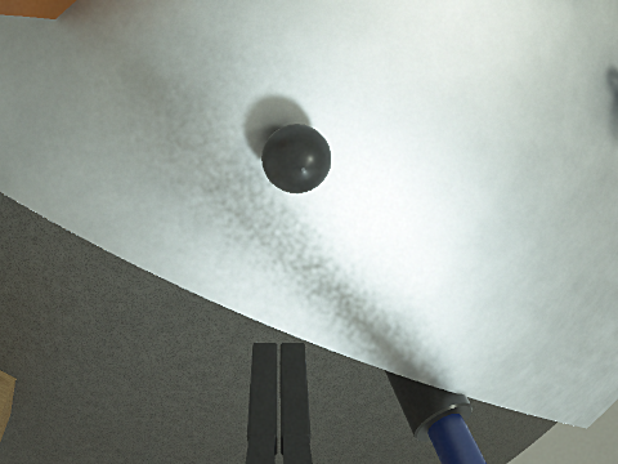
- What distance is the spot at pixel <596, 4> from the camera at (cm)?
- Depth: 22.4 cm.
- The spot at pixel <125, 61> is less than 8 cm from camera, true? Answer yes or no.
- No.
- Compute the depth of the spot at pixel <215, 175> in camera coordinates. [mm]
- The depth is 238 mm.
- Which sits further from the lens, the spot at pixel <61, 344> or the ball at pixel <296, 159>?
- The more distant is the spot at pixel <61, 344>.
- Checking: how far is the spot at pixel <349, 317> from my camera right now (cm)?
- I'd estimate 32.3 cm.
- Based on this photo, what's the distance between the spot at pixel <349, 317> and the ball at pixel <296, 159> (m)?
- About 0.174 m, straight-line.
